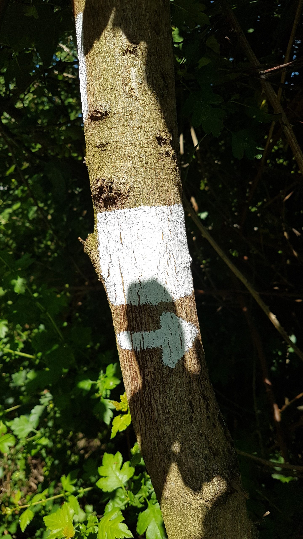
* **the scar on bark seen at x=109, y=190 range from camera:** 16.7 inches.
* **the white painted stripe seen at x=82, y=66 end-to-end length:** 5.0 inches.
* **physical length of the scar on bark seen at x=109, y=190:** 1.6 inches.
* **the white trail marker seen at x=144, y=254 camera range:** 16.5 inches.
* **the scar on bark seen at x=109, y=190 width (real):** 1.0 inches.
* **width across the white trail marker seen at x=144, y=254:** 3.9 inches.
